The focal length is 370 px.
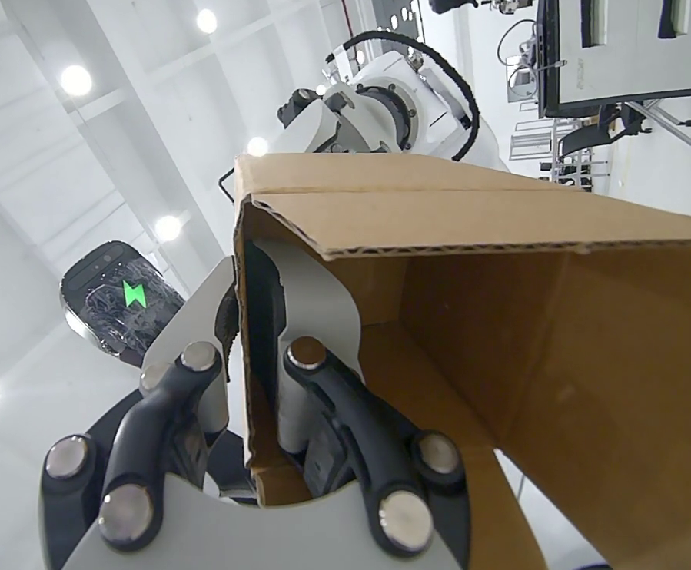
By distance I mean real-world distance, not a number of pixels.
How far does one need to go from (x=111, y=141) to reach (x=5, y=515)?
138.85 inches

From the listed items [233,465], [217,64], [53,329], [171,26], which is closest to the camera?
[233,465]

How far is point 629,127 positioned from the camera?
3.363m

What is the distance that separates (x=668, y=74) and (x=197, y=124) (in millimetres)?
4453

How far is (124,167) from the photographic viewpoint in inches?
133.16

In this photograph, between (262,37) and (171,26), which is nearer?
(171,26)

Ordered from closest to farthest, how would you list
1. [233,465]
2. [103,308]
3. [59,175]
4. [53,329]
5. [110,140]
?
[233,465], [103,308], [59,175], [53,329], [110,140]

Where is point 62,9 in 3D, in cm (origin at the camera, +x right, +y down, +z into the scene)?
(-258.4, -256.1, 276.4)

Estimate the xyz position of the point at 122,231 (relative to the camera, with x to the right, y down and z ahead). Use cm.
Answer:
(-205.2, -48.5, 308.5)

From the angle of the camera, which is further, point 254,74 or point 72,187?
point 254,74

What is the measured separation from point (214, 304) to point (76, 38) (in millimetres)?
4443

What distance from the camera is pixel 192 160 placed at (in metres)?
4.120

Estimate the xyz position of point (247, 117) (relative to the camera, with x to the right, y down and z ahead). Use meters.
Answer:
(-1.383, -2.353, 4.912)

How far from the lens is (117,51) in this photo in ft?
9.884

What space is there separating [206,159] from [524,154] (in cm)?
548.4

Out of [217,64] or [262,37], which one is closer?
[217,64]

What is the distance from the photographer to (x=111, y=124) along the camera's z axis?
3.230 m

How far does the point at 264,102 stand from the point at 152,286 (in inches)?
216.79

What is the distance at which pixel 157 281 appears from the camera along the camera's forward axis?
1.783 feet

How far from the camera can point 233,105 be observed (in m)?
4.645

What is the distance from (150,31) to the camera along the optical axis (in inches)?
136.90

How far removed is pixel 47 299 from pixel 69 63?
2226 mm

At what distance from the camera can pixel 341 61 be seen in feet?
0.963
